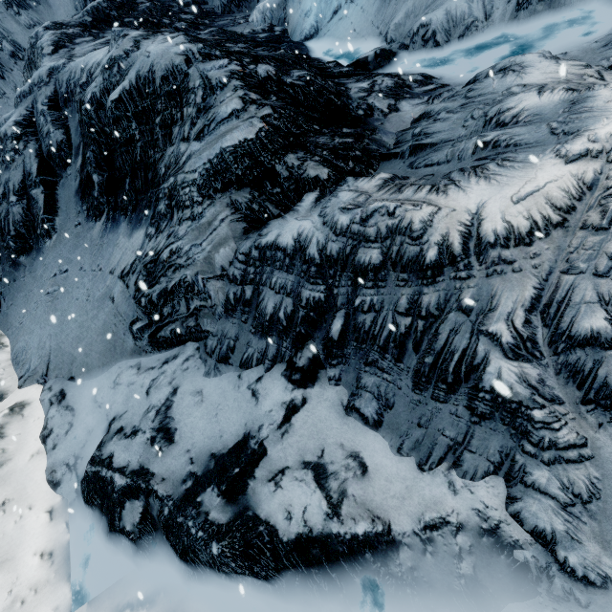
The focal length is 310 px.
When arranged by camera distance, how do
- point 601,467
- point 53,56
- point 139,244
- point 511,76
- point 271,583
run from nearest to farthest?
point 601,467
point 271,583
point 511,76
point 139,244
point 53,56

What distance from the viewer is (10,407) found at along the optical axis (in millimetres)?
5484

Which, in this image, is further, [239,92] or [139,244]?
[139,244]

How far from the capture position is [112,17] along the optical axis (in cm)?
1180

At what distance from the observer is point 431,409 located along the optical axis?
10.2 ft

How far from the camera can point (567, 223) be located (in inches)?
109

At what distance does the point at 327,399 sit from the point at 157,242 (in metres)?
4.02

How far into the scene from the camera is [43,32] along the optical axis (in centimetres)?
1091

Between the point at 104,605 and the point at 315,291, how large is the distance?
4506mm

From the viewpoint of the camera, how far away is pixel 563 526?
2436 millimetres

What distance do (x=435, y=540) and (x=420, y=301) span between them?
7.25 feet

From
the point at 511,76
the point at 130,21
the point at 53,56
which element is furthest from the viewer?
the point at 130,21

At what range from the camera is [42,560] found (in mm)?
4031

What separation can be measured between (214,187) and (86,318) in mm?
3768

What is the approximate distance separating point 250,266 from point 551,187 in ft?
11.3

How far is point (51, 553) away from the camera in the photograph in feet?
13.4

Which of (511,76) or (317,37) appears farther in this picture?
(317,37)

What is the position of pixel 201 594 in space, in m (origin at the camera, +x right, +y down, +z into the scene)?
(-1.18, 3.24, 3.44)

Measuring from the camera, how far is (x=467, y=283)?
3.00m

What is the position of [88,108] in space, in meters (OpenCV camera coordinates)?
(-4.58, -4.15, 6.44)

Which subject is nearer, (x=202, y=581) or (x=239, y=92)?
(x=202, y=581)

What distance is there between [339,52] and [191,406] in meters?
10.5

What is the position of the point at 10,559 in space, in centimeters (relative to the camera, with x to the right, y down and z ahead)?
(-391, 336, 405)
